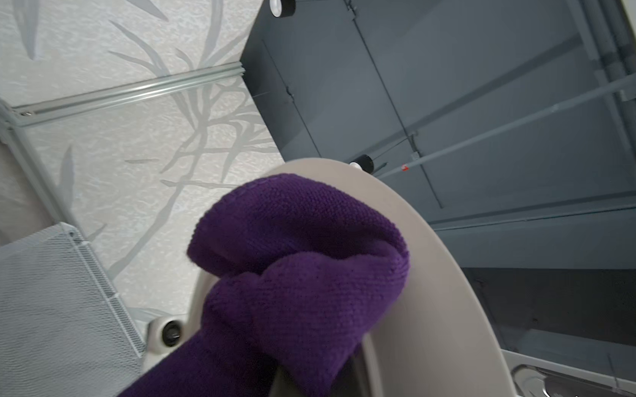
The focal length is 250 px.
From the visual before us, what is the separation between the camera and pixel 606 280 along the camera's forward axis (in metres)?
1.870

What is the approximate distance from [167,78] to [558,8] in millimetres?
2202

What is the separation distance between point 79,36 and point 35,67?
0.105 m

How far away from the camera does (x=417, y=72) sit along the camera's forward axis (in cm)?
237.8

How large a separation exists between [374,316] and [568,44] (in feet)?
7.670

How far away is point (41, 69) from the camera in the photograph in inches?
19.20

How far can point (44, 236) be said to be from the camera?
469mm

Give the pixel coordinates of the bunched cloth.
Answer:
(296,271)

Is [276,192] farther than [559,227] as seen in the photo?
No

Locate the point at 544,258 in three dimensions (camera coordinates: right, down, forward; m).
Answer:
(1.610, 0.400, 1.822)

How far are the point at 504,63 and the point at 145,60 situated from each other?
2254 mm

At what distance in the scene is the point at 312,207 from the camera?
87 mm

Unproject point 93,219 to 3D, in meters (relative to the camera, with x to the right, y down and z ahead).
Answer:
(-0.525, 0.046, 0.593)

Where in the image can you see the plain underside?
[427, 305]

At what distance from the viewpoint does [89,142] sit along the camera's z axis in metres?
0.610

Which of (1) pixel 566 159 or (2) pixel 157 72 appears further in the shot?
(1) pixel 566 159

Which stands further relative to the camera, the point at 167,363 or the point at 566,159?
the point at 566,159

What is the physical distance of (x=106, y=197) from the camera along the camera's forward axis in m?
0.612

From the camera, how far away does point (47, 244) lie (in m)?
0.520
